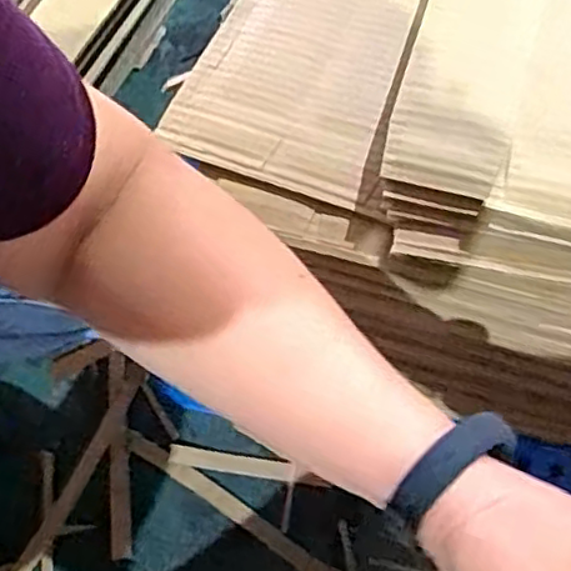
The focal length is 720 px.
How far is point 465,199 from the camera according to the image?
1.409ft

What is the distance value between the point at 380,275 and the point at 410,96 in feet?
0.382

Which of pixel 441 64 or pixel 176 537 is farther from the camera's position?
pixel 176 537

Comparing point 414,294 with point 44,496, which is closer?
point 414,294

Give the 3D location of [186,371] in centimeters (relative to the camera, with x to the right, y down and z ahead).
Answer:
(-4.1, 3.6, 29.8)

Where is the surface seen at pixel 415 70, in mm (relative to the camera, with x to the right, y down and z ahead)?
(85, -141, 472)

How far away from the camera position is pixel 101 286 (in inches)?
12.09

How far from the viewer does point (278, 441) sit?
28.7 centimetres

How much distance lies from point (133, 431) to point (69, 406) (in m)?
0.069

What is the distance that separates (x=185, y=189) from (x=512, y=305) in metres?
0.224

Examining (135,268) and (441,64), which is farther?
(441,64)

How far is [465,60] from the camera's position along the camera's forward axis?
478mm

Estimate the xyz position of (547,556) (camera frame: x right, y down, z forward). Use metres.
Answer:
(0.080, 0.083, 0.217)

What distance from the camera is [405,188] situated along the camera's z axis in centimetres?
43.8

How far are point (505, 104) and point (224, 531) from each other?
42.2 cm

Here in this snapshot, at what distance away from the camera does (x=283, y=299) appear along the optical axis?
287 mm

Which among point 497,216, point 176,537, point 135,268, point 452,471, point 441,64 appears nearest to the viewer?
point 452,471

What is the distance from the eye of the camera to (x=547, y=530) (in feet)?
0.733

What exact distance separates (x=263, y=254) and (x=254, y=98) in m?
0.239

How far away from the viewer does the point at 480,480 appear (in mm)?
240

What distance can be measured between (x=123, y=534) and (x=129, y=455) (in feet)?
0.227

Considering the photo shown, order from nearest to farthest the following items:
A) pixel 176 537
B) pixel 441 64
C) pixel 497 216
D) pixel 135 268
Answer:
1. pixel 135 268
2. pixel 497 216
3. pixel 441 64
4. pixel 176 537

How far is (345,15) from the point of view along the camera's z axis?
1.764 feet
